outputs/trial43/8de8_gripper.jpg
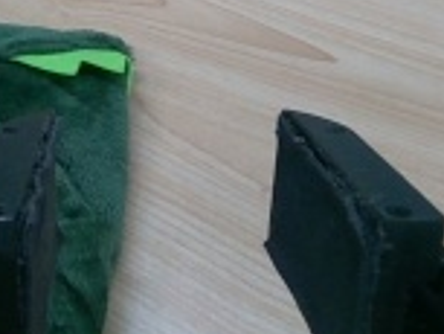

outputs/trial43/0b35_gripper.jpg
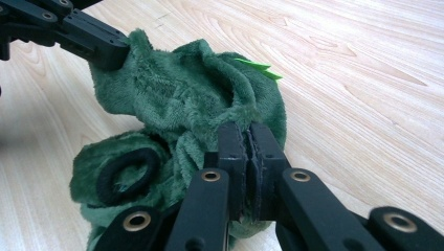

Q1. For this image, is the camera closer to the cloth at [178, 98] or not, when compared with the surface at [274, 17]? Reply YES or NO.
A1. YES

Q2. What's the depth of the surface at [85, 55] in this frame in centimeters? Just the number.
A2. 15.2

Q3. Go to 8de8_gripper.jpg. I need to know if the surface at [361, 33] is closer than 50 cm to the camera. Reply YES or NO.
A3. YES

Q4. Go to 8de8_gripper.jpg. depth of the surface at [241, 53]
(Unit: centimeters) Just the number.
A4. 24.1

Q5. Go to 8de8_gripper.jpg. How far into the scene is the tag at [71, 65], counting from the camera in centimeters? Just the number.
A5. 20.2

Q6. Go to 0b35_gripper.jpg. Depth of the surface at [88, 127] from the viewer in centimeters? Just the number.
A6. 24.0

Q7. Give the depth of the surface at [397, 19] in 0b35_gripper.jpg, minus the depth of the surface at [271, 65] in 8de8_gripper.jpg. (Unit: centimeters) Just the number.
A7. 4.4

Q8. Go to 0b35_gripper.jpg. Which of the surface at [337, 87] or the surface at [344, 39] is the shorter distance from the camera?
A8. surface at [337, 87]

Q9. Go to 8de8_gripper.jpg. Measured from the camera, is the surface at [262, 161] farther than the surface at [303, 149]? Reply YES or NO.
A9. YES

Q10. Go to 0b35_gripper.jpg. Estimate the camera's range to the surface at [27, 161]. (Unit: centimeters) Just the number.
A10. 22.4

